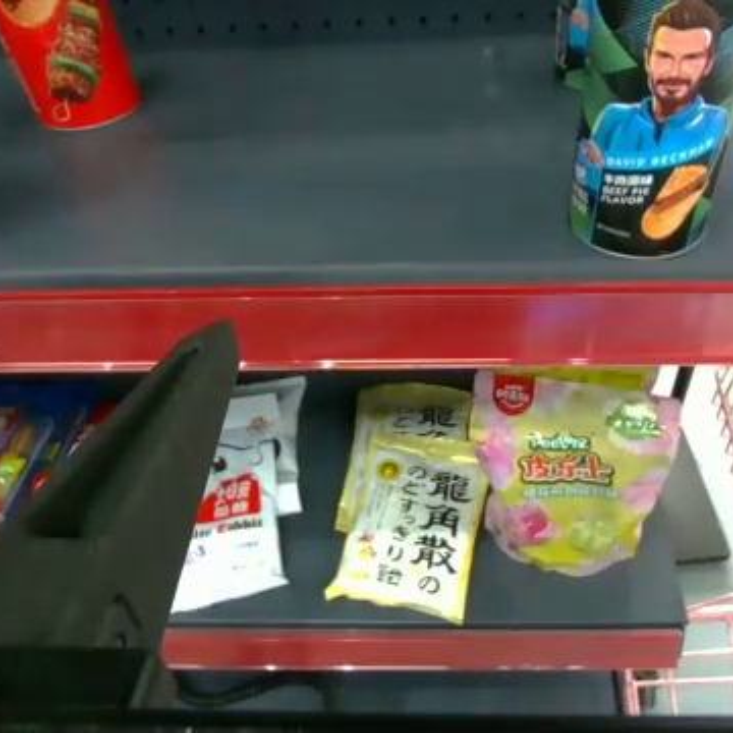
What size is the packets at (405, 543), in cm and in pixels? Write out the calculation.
True size ≈ 18.0 cm
Endpoints: (394, 605), (425, 441)
Size in pixels = sqrt((425 - 394)^2 + (605 - 441)^2) = 167 px
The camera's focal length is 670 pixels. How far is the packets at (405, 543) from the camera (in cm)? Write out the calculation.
Distance = focal length * true size / size in pixels = 670 * 18.0 / 167 = 72.2 cm
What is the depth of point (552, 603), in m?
0.66
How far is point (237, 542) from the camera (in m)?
0.68
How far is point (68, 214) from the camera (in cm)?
35.6
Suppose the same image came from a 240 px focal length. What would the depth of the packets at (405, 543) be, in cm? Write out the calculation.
Distance = focal length * true size / size in pixels = 240 * 18.0 / 167 = 25.9 cm
